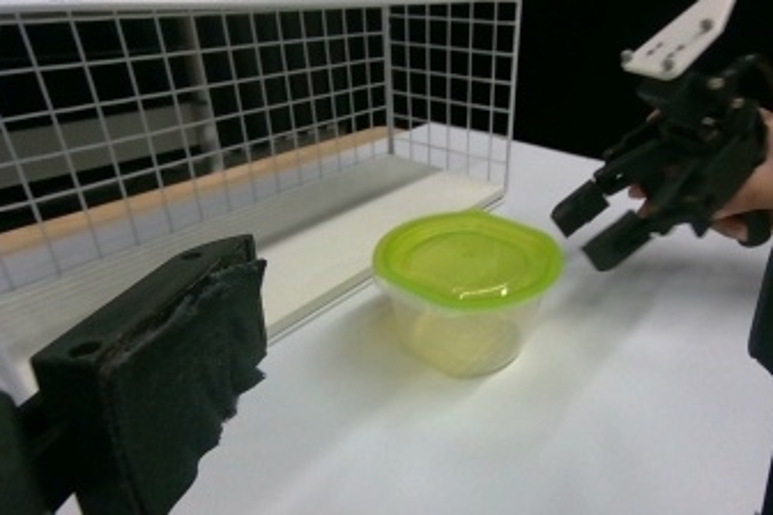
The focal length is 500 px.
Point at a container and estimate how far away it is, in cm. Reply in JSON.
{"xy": [465, 265], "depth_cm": 29.1}
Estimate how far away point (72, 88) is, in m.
0.41
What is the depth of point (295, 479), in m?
0.22
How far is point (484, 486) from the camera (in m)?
0.23
